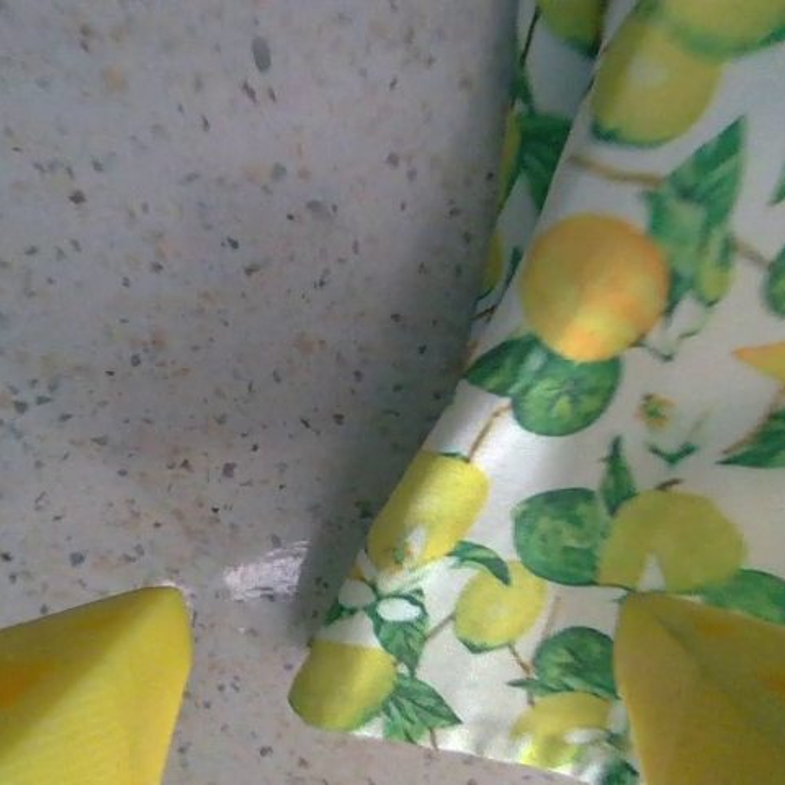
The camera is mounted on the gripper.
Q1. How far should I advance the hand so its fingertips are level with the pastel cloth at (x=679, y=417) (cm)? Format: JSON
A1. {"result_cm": 2.8}

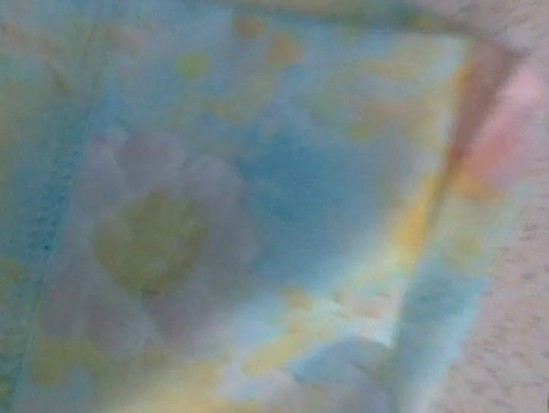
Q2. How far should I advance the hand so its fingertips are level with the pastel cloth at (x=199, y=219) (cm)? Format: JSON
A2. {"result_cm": 6.8}

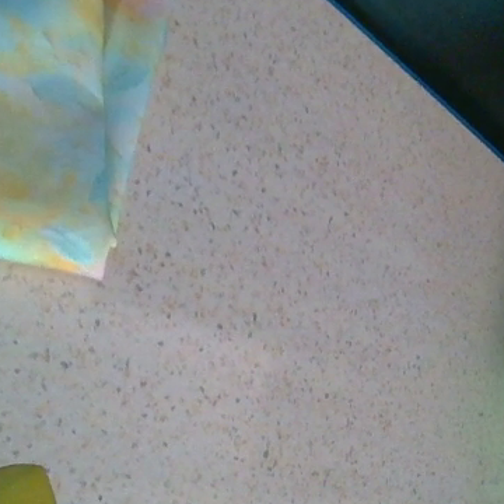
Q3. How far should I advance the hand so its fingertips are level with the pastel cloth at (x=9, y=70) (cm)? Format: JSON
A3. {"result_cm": 17.9}

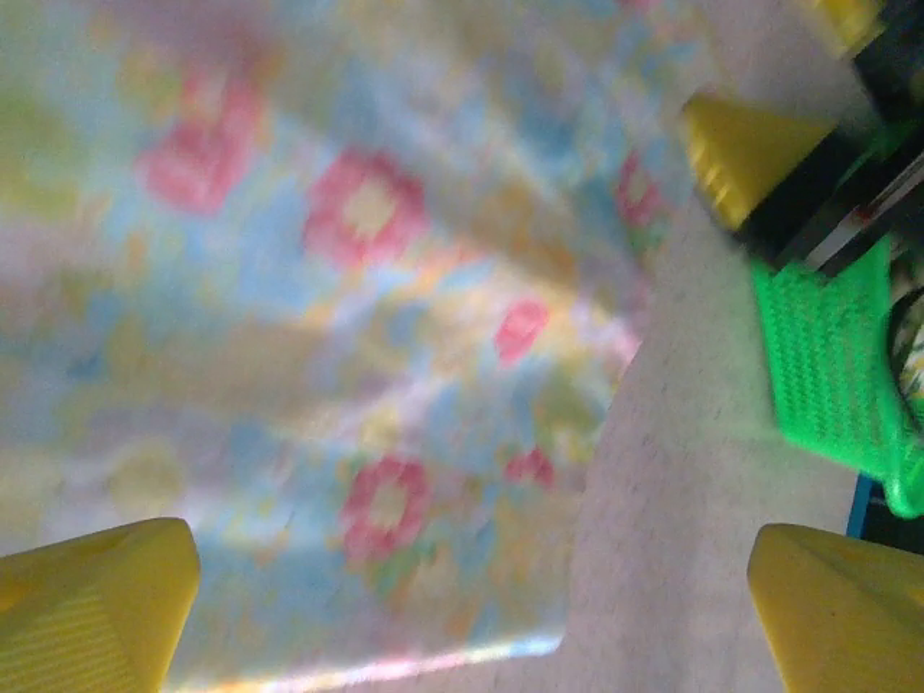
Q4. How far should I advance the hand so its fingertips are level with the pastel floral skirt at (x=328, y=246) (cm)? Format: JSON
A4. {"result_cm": 14.6}

